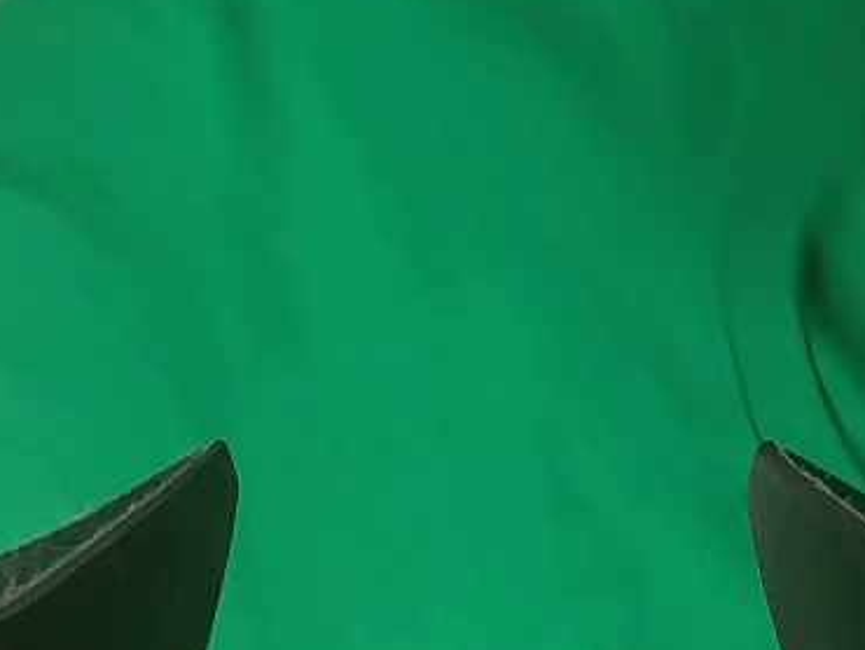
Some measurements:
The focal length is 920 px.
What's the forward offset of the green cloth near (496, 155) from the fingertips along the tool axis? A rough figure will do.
11 cm ahead.

